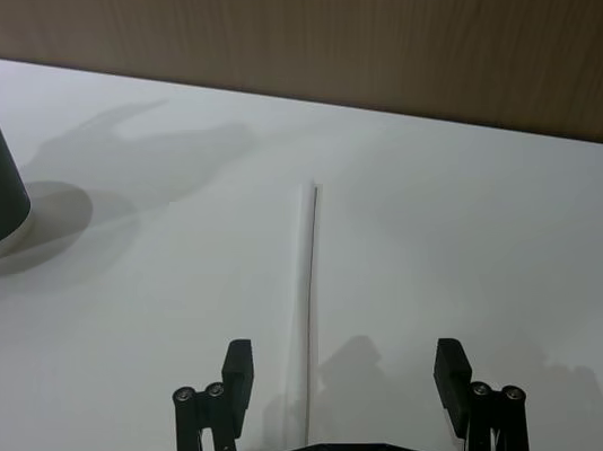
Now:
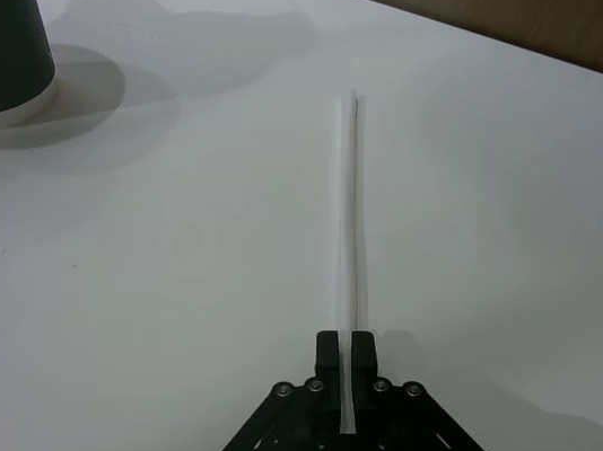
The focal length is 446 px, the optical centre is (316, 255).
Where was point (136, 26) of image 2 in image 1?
[99, 156]
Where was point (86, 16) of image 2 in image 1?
[56, 154]
